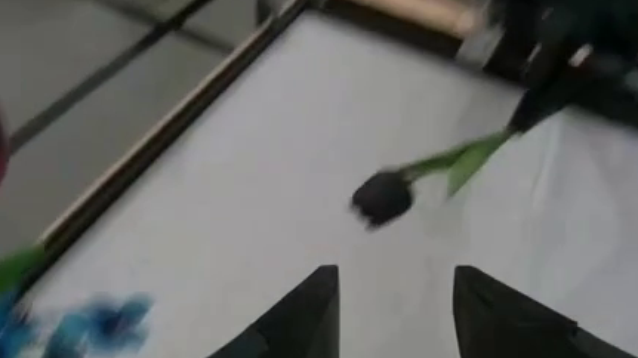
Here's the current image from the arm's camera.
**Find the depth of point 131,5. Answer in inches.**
~91.3 in

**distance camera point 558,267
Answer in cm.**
~56.0 cm

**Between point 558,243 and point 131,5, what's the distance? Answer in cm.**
~227.1 cm

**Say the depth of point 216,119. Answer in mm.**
~685 mm

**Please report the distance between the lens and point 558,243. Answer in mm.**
~581 mm

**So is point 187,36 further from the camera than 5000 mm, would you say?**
No

